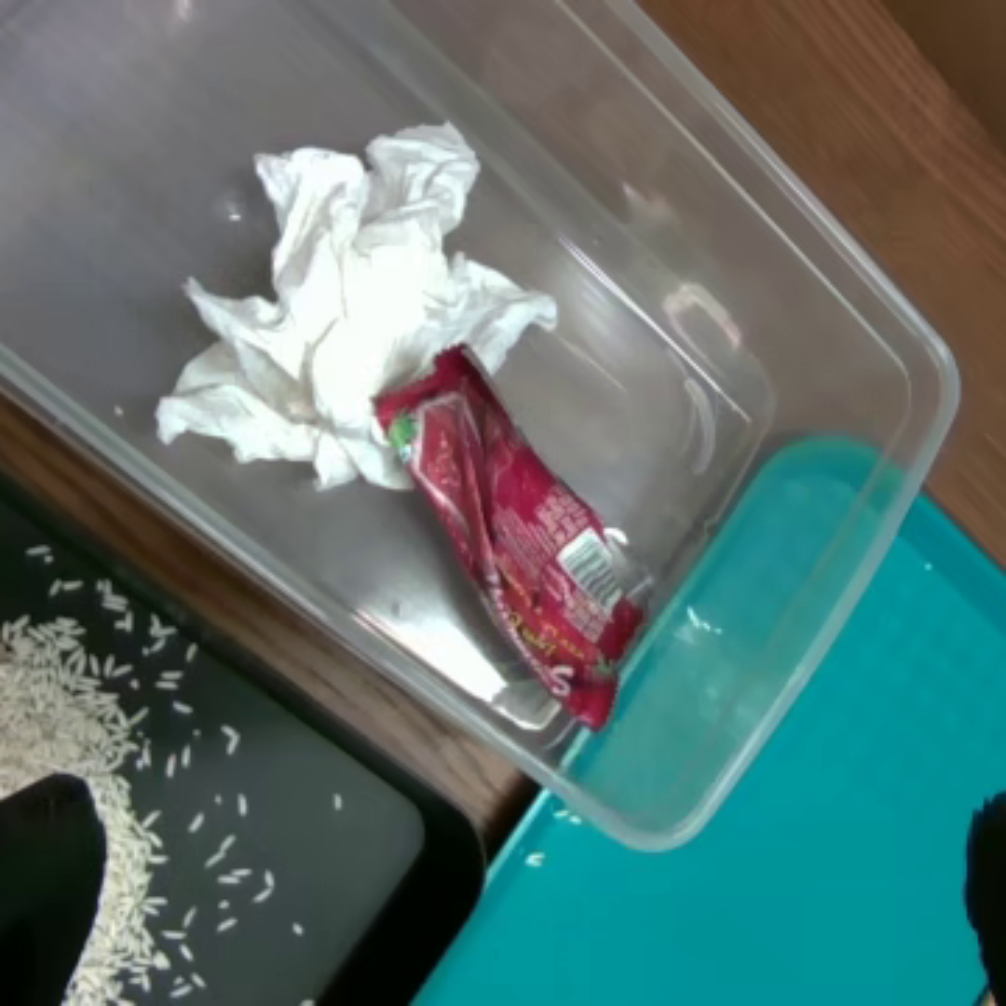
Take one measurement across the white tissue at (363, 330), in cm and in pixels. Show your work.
True span: about 12.4 cm
Edge pixels: (319, 480), (424, 127)
Span in the image = sqrt((424 - 319)^2 + (480 - 127)^2) = 368 px
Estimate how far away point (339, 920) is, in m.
0.31
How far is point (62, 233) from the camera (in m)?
0.29
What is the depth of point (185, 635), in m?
0.30
